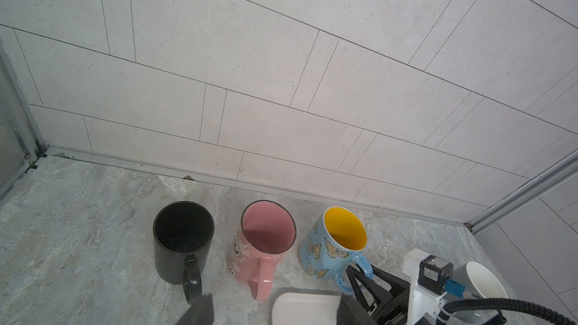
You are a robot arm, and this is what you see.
distance from the pink mug at 266,233 to the black mug at 183,226 is roughly 14 centimeters
From the image, the width of the pink mug at 266,233 is estimated at 7 centimeters.
